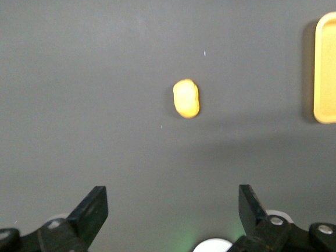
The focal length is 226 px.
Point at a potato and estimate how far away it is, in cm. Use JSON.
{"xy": [186, 99], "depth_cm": 54.5}
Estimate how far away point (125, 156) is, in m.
0.618
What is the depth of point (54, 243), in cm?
8.9
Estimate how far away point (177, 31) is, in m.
0.540
